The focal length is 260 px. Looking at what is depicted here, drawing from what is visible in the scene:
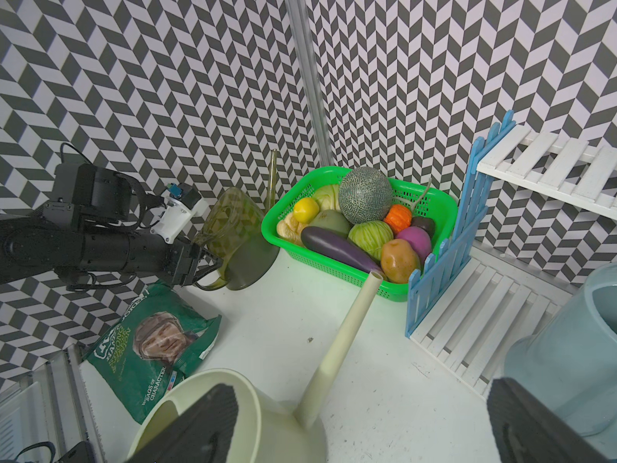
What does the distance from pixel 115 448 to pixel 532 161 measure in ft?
2.227

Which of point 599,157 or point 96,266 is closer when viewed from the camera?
point 599,157

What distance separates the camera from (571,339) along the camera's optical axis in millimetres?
216

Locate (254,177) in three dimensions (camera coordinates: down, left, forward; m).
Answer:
(-0.129, 0.135, 0.693)

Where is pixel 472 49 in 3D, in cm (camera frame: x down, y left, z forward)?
(-25.1, -24.4, 36.6)

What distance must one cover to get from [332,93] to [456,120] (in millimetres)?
302

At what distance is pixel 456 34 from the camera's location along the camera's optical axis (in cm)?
37.3

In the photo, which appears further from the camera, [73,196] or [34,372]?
[34,372]

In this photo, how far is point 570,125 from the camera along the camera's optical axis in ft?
1.049

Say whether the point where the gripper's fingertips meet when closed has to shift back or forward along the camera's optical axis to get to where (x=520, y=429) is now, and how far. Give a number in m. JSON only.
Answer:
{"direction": "back", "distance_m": 0.026}

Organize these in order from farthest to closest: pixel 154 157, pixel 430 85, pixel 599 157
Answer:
pixel 154 157
pixel 430 85
pixel 599 157

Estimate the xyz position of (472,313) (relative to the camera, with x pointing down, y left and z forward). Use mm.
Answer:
(137, -292, 431)

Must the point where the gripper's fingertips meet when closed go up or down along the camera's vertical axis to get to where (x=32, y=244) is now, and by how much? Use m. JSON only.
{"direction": "up", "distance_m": 0.039}

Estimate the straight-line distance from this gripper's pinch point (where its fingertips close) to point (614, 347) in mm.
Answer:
245

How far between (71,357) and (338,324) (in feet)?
1.723

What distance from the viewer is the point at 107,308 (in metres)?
0.581

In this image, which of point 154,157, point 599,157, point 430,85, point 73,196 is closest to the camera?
point 599,157

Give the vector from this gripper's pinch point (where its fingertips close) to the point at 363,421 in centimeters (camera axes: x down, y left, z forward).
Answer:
(20.6, -6.7, 27.3)

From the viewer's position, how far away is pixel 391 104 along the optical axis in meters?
0.513

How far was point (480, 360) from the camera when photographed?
37.7cm

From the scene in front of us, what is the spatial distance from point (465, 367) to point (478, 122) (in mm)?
367

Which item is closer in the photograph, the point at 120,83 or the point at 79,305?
the point at 120,83

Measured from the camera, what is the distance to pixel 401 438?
344 mm

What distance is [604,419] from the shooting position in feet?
0.618

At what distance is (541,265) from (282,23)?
2.242ft

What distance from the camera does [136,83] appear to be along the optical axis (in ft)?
1.531

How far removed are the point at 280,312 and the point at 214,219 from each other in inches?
8.45
